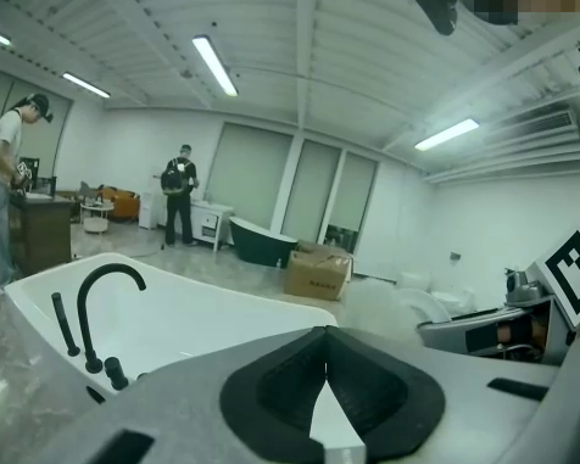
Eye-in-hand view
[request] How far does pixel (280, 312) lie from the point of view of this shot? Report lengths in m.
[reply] That's 0.978 meters.
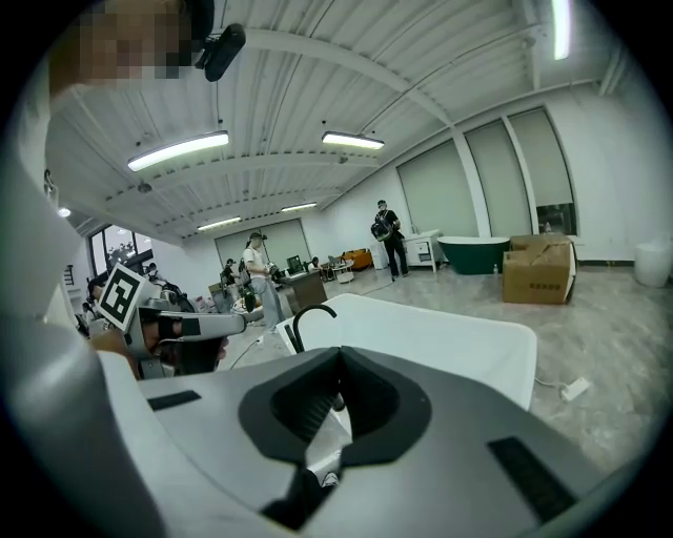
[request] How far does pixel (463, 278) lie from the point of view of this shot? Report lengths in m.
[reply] That's 2.296 meters.
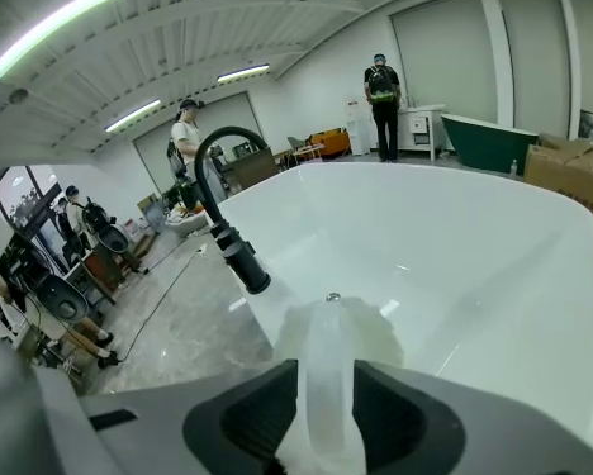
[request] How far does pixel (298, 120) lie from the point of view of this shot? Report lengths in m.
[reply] That's 5.754 meters.
